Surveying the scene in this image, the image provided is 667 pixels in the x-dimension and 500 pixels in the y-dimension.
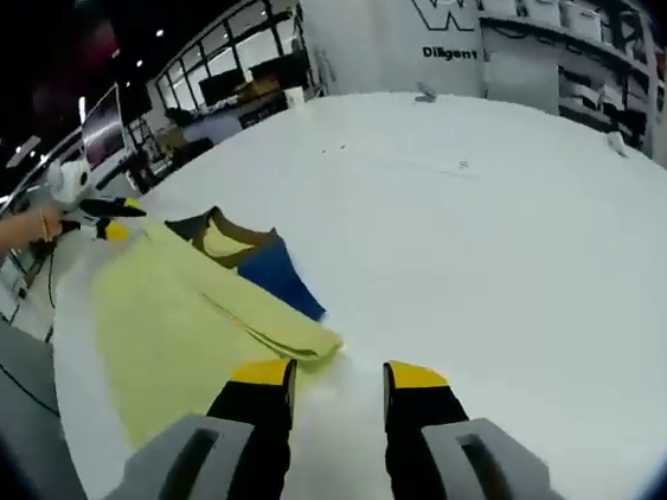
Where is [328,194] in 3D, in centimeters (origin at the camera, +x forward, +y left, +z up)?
(29.7, 0.6, 6.6)

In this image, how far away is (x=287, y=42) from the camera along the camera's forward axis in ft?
8.551

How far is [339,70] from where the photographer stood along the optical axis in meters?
2.032

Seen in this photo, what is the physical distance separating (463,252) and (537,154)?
300 millimetres

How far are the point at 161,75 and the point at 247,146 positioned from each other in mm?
6212

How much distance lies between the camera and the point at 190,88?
3.920m

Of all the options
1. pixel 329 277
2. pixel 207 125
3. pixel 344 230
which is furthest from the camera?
pixel 207 125

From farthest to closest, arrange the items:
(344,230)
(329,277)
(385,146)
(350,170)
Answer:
(385,146)
(350,170)
(344,230)
(329,277)

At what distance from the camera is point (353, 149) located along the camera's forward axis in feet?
1.283

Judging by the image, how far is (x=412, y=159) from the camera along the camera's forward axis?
0.329 metres

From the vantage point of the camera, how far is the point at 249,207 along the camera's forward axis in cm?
31.7

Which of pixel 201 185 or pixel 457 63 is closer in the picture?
pixel 201 185

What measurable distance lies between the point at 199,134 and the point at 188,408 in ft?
9.302

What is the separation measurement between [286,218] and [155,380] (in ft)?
0.711

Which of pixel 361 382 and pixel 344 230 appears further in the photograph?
pixel 344 230

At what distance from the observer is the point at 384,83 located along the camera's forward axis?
1.988m

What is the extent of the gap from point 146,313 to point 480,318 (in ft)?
1.000

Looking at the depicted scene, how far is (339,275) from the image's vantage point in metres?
0.202

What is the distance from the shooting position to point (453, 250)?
0.641 ft

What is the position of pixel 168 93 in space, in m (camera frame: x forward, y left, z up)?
(4.036, 3.844, 3.666)

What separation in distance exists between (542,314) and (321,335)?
0.529 ft

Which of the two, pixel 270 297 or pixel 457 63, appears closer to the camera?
pixel 270 297

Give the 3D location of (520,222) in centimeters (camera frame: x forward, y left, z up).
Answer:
(20.0, -18.9, 2.8)
